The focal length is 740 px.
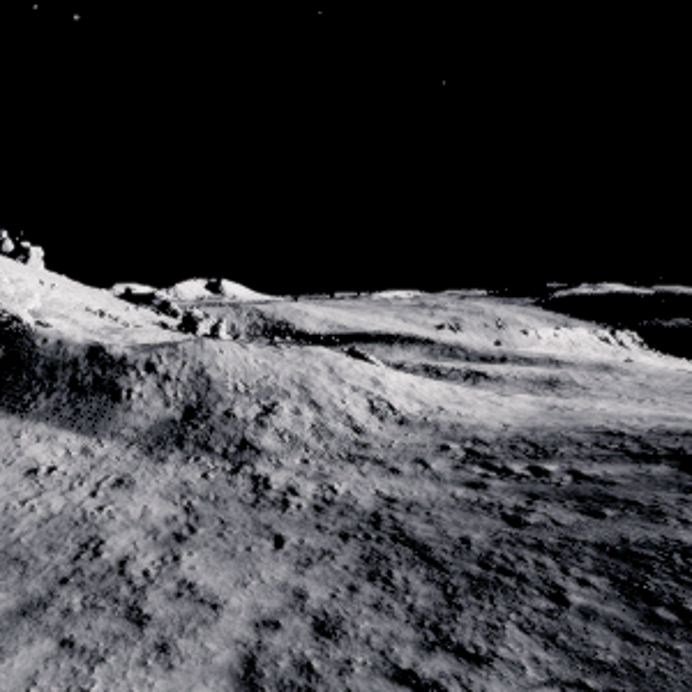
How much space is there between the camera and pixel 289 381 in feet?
98.3

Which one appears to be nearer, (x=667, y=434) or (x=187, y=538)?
(x=187, y=538)

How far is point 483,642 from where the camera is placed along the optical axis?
35.2 feet

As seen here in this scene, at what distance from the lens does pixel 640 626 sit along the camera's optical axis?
35.9ft

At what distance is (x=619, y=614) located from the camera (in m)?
11.3

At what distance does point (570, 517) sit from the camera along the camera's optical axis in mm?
15414

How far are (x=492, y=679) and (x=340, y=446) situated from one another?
45.6ft

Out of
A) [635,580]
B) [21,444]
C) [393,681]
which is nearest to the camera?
[393,681]

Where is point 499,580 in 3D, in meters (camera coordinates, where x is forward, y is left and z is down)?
(12.74, -2.33, 3.64)

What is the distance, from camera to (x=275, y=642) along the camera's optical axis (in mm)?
10663

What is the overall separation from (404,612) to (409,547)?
2.81m

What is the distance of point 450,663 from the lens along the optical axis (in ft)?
33.3

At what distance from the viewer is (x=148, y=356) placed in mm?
29550

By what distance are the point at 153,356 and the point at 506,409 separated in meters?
14.3

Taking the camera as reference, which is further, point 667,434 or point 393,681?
point 667,434

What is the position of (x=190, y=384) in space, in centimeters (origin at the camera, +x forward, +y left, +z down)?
(2791, 605, 136)

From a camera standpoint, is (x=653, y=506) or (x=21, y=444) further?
(x=21, y=444)

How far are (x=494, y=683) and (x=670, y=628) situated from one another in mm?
2751

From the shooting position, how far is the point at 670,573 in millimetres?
12443

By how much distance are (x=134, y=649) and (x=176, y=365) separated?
769 inches

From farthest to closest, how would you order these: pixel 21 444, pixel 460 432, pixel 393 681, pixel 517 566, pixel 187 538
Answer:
pixel 460 432 > pixel 21 444 > pixel 187 538 > pixel 517 566 > pixel 393 681

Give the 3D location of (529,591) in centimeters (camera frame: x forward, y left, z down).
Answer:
(1224, -267, 364)

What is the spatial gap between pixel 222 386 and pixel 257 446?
6.41m
